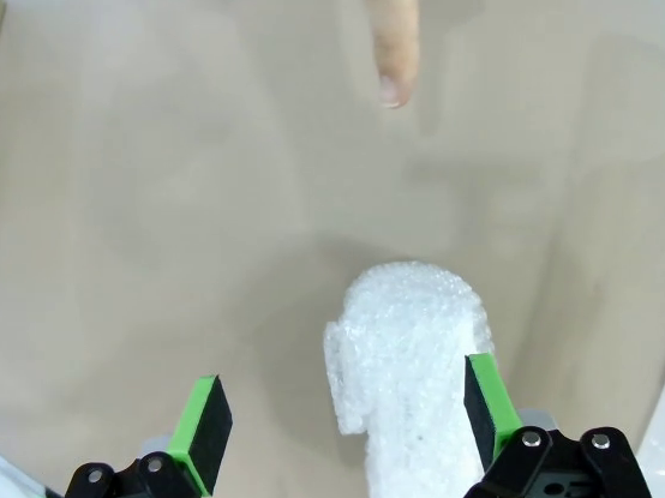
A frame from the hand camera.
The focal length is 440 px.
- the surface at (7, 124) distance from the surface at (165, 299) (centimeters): 23.4
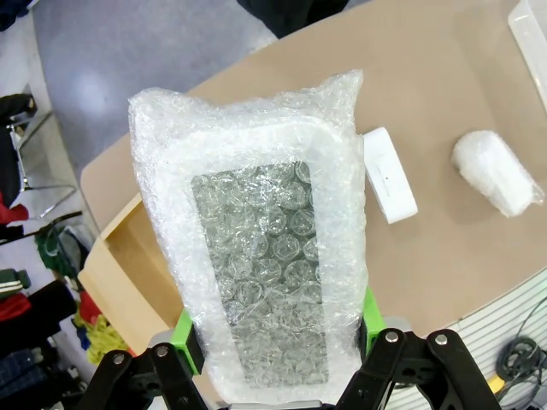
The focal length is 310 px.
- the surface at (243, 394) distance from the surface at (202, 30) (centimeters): 159.1
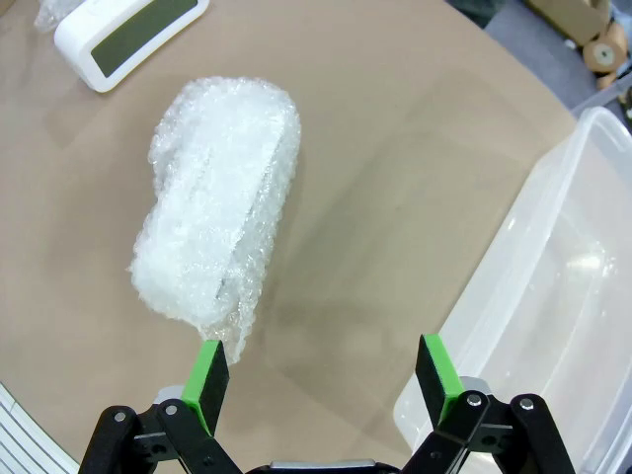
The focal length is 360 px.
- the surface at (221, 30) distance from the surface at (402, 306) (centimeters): 29.3
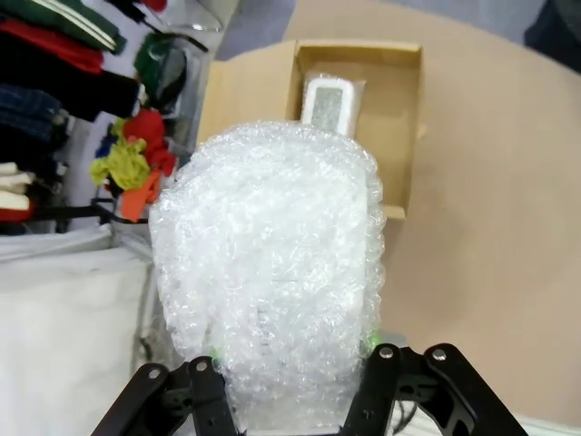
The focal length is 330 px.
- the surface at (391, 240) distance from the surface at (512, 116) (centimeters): 28.6
